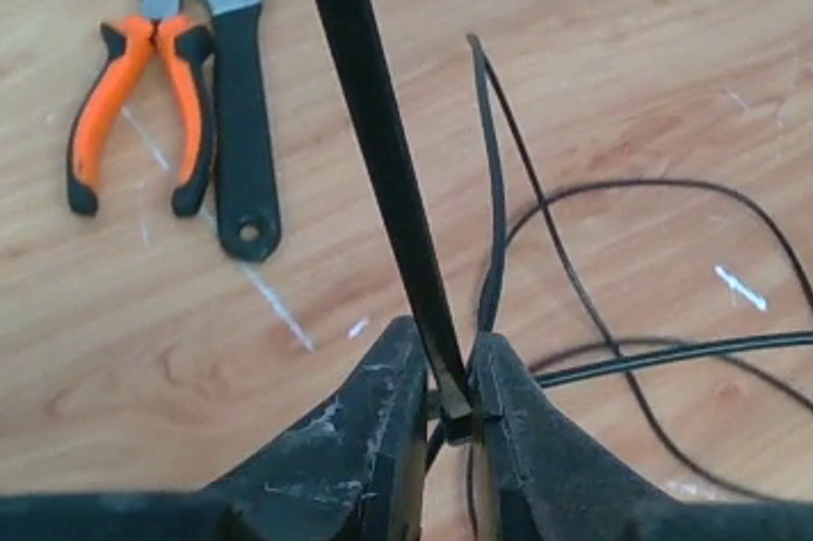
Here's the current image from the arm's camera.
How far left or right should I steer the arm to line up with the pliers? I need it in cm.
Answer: I'd say 13.0 cm left.
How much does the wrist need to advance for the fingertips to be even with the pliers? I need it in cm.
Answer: Around 22.8 cm forward.
